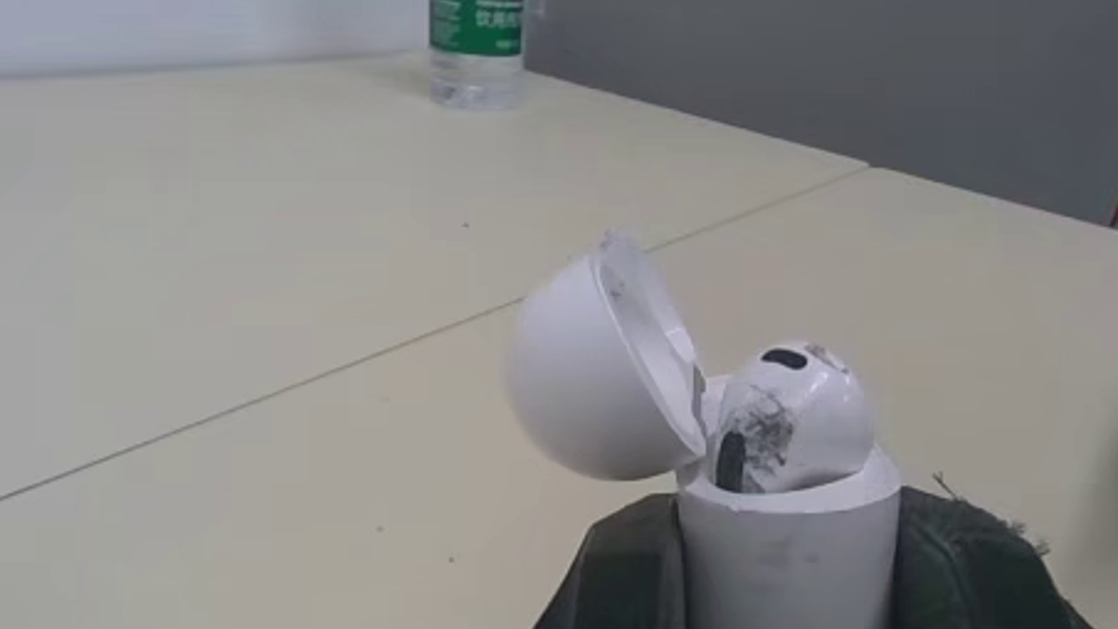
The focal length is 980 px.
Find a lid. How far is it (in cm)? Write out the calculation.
Location: (603, 376)
Opposite edges: (553, 276), (652, 475)
Apparent size = √((652 − 553)² + (475 − 276)²) = 222 px
True size ≈ 1.9 cm
Distance from the camera = focal length × true size ÷ apparent size = 980 × 1.9 ÷ 222 = 8.4 cm
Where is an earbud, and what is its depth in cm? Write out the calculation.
Location: (795, 430)
Opposite edges: (713, 437), (864, 399)
Apparent size = √((864 − 713)² + (437 − 399)²) = 156 px
True size ≈ 1.3 cm
Distance from the camera = focal length × true size ÷ apparent size = 980 × 1.3 ÷ 156 = 8.2 cm
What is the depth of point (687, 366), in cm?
8.6
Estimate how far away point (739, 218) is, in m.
0.532
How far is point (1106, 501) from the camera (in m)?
0.312
